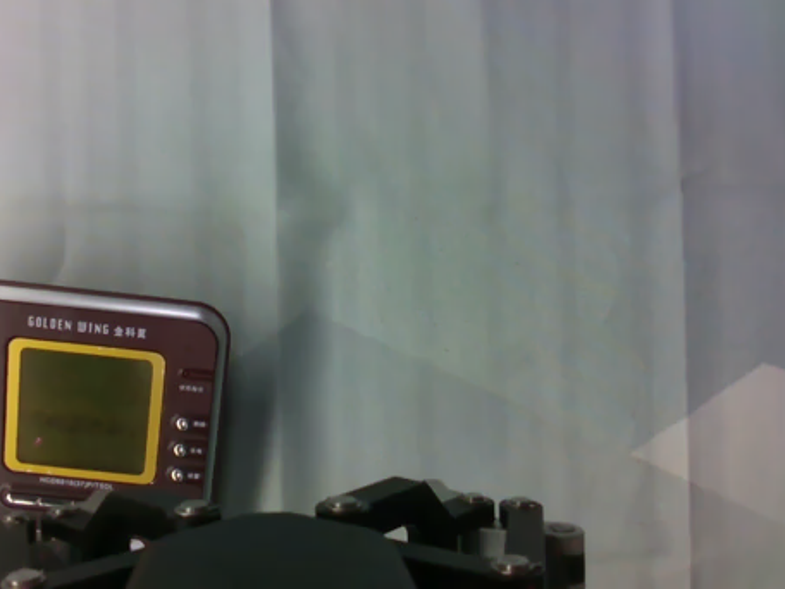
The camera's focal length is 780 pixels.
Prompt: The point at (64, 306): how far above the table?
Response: 67 mm

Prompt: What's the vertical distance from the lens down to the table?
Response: 423 mm

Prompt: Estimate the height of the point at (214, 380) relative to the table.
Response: 60 mm

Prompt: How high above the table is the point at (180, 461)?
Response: 51 mm

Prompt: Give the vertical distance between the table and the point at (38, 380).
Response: 59 mm

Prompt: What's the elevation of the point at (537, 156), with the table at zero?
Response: 0 mm

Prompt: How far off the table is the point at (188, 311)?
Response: 66 mm

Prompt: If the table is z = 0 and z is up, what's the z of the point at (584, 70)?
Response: 0 mm

